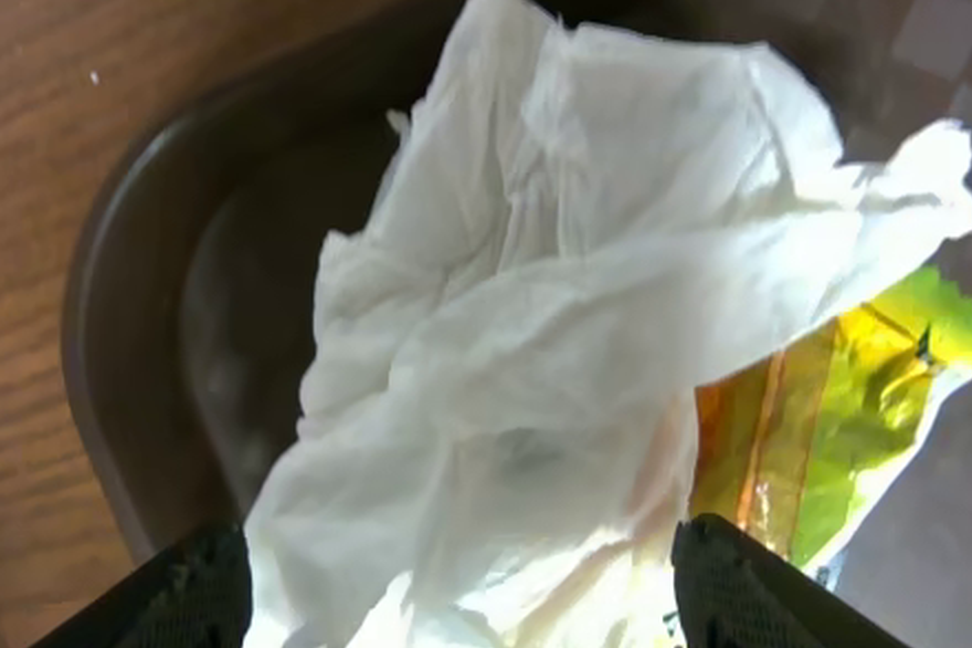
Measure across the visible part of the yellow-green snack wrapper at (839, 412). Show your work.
Real size ≈ 2.5 cm
Endpoints: (771, 358), (907, 465)
Size in the image = √((907 - 771)² + (465 - 358)²) = 173 px
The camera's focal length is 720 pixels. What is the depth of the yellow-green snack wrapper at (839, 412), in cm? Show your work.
Distance from the camera = focal length × real size / size in the image = 720 × 2.5 / 173 = 10.4 cm
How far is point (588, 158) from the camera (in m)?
0.095
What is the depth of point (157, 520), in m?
0.143
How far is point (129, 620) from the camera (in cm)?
6.8
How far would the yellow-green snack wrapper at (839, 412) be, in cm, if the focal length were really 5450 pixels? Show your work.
Distance from the camera = focal length × real size / size in the image = 5450 × 2.5 / 173 = 78.8 cm
